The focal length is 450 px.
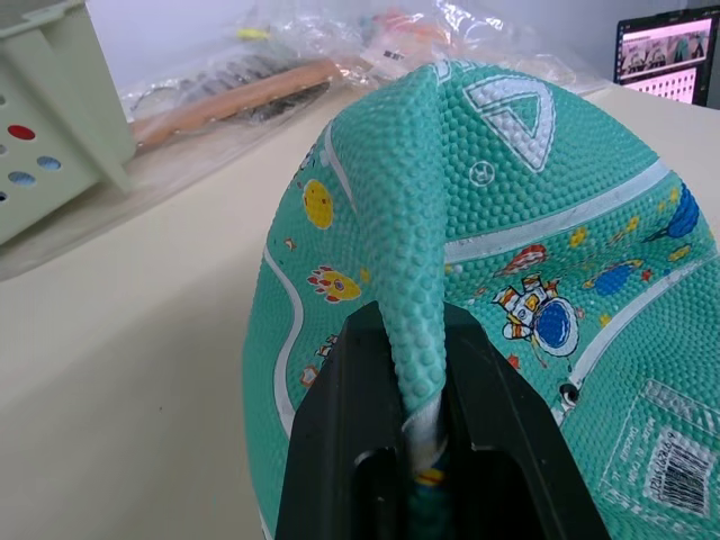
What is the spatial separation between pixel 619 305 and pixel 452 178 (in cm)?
7.9

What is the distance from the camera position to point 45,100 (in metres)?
0.227

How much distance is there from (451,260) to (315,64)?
389mm

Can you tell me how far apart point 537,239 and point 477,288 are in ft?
0.059

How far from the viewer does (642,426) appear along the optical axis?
123 mm

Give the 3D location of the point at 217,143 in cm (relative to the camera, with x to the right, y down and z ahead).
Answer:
(-11.1, -9.9, 35.1)

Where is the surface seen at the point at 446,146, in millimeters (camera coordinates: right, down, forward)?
(18, -25, 93)

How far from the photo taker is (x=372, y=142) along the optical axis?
8.2 centimetres

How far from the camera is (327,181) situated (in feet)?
0.348

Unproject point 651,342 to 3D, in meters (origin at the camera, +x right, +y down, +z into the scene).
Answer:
(0.091, 0.023, 0.137)

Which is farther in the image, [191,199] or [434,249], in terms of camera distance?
[191,199]

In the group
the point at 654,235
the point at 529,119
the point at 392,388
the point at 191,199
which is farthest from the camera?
the point at 191,199

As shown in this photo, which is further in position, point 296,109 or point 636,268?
point 296,109

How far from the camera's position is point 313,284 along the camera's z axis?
0.387ft

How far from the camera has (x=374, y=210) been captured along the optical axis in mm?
76

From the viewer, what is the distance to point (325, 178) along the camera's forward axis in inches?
4.19

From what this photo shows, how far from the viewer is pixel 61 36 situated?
0.739 ft

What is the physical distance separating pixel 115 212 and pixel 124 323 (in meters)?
0.085

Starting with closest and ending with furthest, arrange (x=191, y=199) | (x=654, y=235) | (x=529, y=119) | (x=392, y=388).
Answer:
(x=392, y=388), (x=529, y=119), (x=654, y=235), (x=191, y=199)

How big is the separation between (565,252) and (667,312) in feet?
0.190

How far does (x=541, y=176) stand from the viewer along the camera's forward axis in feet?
0.322

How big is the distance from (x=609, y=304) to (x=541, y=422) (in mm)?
92
